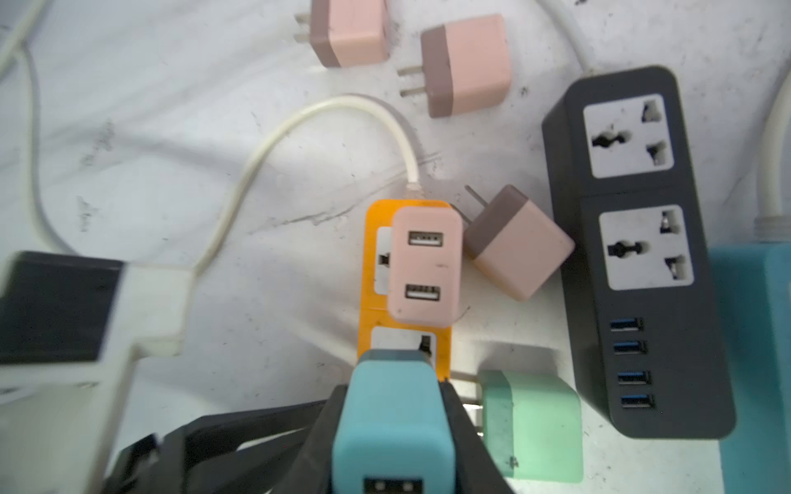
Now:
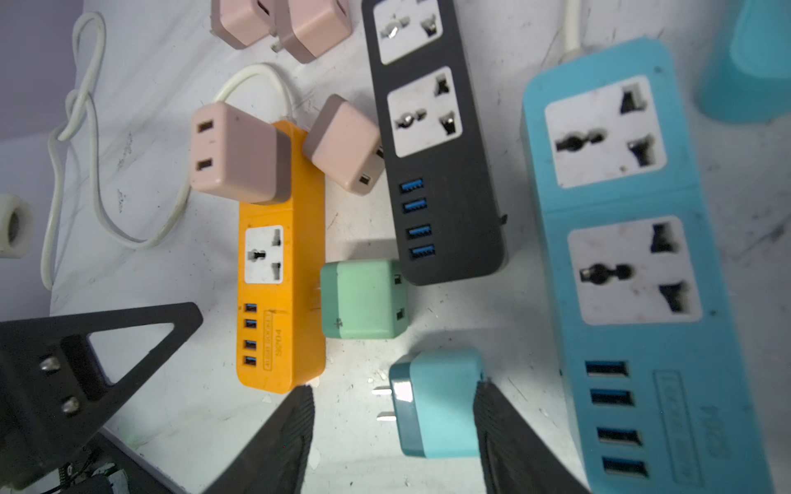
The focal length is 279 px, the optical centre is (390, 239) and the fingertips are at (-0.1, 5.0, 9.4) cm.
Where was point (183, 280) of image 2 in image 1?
[212, 348]
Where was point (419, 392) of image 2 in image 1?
out of view
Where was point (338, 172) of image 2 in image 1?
[518, 282]
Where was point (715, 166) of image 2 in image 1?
out of view
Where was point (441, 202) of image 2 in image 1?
[664, 351]
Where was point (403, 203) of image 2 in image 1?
[613, 342]
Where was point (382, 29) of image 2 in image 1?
[593, 136]
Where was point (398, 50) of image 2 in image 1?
[615, 167]
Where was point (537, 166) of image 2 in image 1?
[778, 339]
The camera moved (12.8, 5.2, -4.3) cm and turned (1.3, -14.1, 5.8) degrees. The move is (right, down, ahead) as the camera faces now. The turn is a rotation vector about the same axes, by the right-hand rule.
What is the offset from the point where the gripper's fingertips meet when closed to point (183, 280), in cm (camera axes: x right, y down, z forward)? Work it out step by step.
Same point in image 1: (212, 348)
Lens distortion: small
Corrected for the turn = (212, 348) rotated by (-1.3, 14.1, -5.8) degrees = (306, 356)
Shift in x = 306 - 183 = 123 px
Pixels from centre = 306 - 390 = -84 px
Depth = (focal length * move right - pixels from centre * move ahead) / shift = (279 * 12.8 - (-84) * (-4.3)) / 123 = (3571.2 - 361.2) / 123 = 3210 / 123 = 26.1 cm
Right of the camera ~ -19.4 cm
Down from the camera ~ 3.6 cm
Offset = (right, down, depth) - fingertips = (-19.4, 3.6, 26.1) - (-0.1, 5.0, 9.4) = (-19.3, -1.4, 16.7) cm
Between the fingers? no
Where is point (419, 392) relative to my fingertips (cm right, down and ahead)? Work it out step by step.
Same point in image 1: out of view, so can't triangulate
Depth by eye ~ 13.3 cm
Right of the camera ~ 1.4 cm
Down from the camera ~ 6.9 cm
Offset = (right, down, depth) - fingertips = (1.4, 6.9, 13.3) - (-0.1, 5.0, 9.4) = (1.5, 1.9, 3.9) cm
Between the fingers? no
